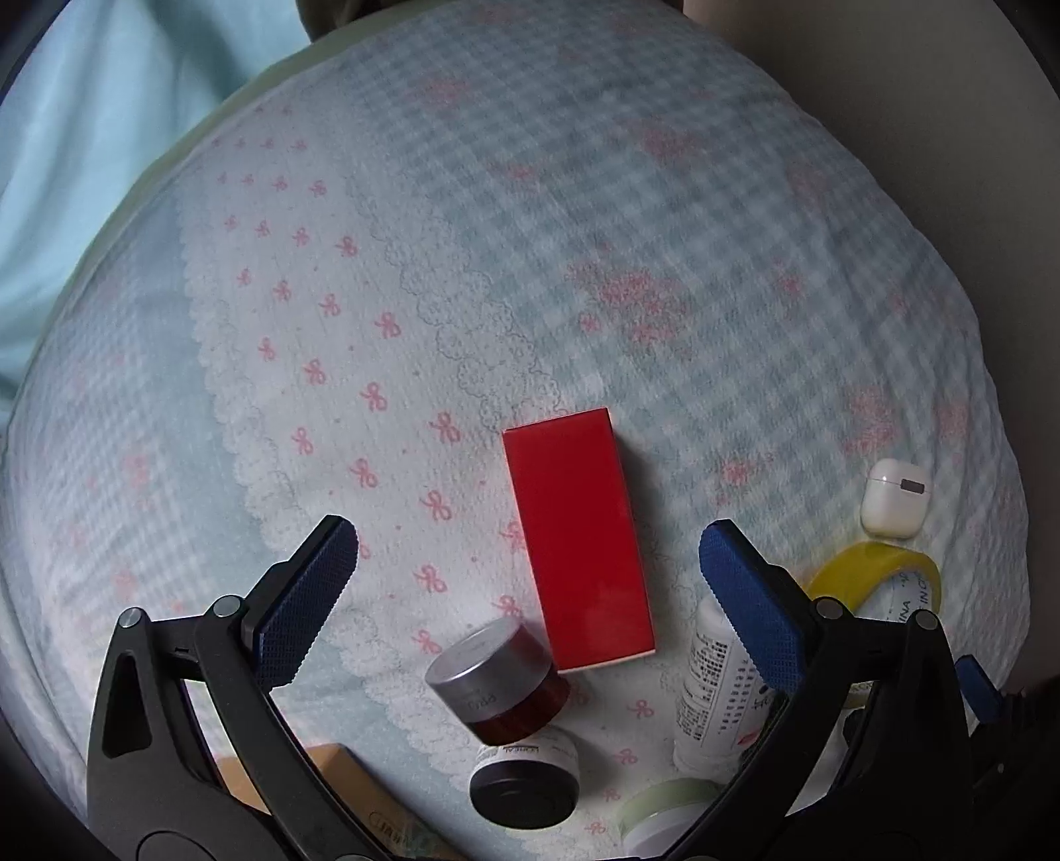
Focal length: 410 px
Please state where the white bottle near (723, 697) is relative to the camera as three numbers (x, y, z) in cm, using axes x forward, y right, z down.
(13.7, 8.9, 13.5)

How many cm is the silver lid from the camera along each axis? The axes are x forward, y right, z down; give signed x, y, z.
(14.0, -1.4, 10.5)

